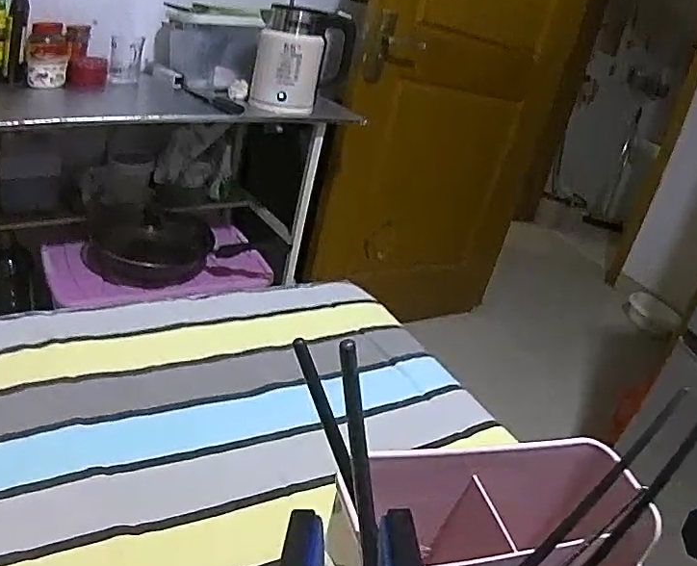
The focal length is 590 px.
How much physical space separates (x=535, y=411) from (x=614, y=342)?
0.81 meters

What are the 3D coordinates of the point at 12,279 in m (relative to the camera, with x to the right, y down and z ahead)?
(-0.857, -0.036, 1.341)

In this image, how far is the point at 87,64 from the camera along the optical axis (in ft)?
4.05

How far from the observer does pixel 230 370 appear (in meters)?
0.48

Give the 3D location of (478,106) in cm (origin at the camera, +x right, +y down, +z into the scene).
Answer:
(38.3, -53.7, 169.2)

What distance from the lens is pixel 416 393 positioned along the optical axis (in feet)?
1.67

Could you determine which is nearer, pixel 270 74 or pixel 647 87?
pixel 270 74

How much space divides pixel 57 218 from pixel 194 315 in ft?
3.21

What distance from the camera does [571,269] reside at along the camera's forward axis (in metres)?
2.93

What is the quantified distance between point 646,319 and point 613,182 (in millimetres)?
1636

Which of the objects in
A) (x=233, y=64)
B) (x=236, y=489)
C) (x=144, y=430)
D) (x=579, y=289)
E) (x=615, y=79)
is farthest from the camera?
(x=615, y=79)

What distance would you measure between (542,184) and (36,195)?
2.79m

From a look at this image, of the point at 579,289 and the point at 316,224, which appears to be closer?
the point at 316,224

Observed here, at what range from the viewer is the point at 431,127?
1.63 m

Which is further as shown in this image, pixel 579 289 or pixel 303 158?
pixel 579 289

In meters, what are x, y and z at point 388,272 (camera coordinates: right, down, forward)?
(0.123, -0.032, 1.831)

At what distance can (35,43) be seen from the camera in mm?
1189

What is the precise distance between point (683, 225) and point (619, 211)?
1188mm

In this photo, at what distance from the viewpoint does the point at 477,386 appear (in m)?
1.79

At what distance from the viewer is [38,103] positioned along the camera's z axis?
3.448 ft

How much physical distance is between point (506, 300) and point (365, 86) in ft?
4.19

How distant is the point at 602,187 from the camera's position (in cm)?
378.1

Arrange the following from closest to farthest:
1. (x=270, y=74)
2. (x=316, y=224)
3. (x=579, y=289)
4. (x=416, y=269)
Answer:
(x=270, y=74)
(x=316, y=224)
(x=416, y=269)
(x=579, y=289)
